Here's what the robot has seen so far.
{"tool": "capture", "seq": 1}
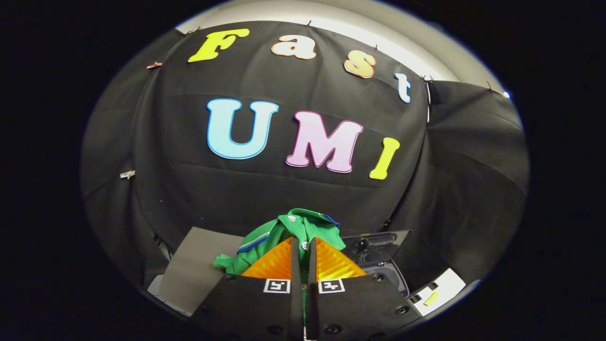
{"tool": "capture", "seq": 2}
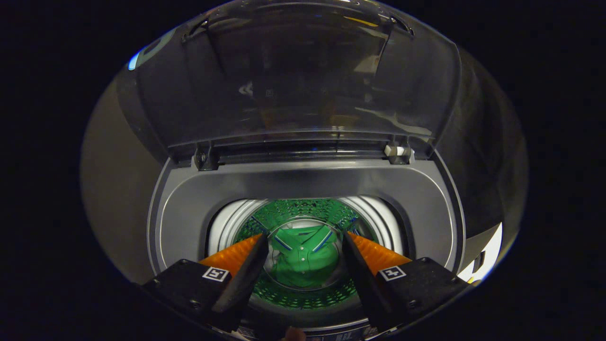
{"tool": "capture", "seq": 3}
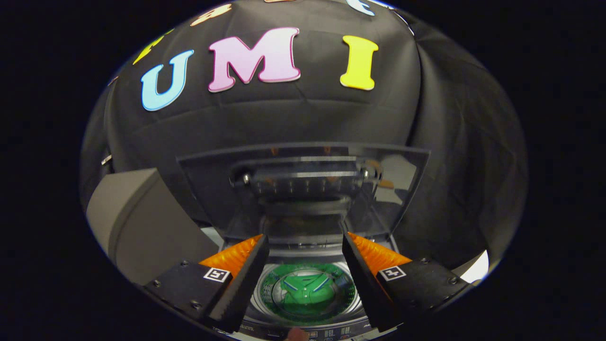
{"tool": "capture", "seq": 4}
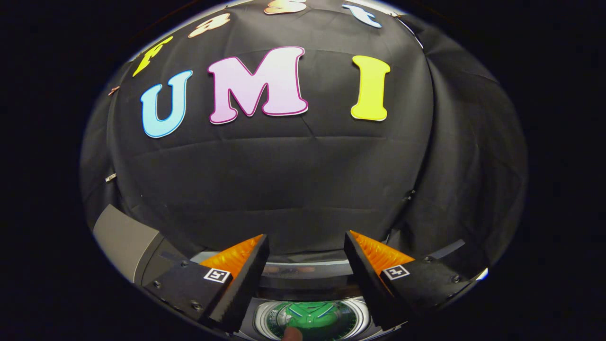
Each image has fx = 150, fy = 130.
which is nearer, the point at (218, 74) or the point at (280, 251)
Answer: point at (218, 74)
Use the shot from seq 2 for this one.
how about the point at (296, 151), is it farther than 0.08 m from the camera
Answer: Yes.
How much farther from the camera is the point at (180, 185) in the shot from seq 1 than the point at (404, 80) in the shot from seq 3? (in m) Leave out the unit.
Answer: 0.187
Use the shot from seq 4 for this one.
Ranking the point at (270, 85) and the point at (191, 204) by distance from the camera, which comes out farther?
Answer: point at (191, 204)
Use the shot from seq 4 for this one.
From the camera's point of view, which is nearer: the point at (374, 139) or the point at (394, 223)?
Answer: point at (374, 139)
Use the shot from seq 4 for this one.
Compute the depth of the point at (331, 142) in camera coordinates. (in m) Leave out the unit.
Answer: 0.539
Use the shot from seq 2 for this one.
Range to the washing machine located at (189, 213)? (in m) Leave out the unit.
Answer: 0.148
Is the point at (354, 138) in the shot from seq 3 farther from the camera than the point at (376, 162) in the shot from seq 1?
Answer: No.
